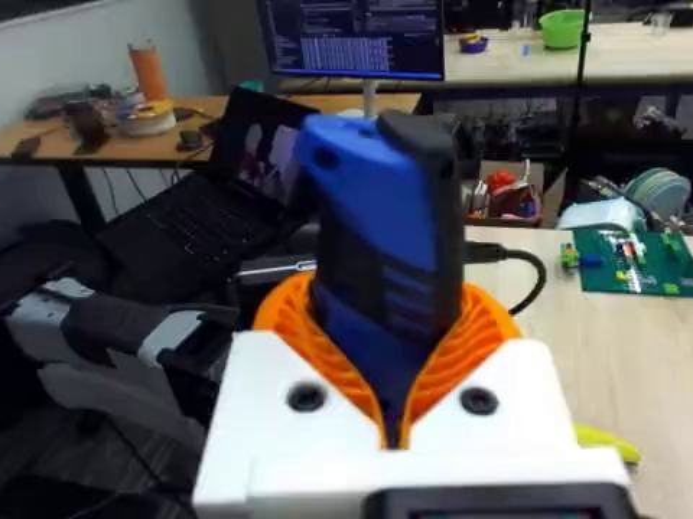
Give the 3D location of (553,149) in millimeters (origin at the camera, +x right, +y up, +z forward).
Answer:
(1015, 542, 2528)

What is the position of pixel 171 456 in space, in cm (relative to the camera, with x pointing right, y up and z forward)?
(-52.7, -59.6, 163.6)

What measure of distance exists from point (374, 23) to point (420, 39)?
0.14m

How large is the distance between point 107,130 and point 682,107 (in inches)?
132.38

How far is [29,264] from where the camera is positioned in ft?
5.71

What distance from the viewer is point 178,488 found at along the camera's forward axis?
5.036 ft

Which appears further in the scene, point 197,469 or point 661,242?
point 197,469

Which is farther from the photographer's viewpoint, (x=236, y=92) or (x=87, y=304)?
(x=236, y=92)

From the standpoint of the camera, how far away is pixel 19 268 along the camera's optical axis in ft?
5.64

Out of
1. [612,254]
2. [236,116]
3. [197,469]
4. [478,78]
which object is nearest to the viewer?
[612,254]

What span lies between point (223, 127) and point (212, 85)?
257.3 centimetres

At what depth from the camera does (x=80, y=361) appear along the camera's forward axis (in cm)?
46.0

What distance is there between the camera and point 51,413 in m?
1.86

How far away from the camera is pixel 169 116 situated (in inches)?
70.56

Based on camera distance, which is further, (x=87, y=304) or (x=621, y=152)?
(x=621, y=152)

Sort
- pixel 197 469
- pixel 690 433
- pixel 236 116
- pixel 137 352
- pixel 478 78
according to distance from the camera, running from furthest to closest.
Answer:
1. pixel 478 78
2. pixel 197 469
3. pixel 236 116
4. pixel 690 433
5. pixel 137 352

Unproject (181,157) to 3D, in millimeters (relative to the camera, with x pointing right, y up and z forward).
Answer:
(-482, 299, 1574)

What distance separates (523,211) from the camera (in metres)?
1.04

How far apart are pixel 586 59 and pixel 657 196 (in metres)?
1.30

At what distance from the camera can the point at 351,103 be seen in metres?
1.84

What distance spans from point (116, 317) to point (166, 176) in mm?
2659

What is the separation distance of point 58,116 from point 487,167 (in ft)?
5.77

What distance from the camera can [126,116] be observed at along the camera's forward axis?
1776 mm
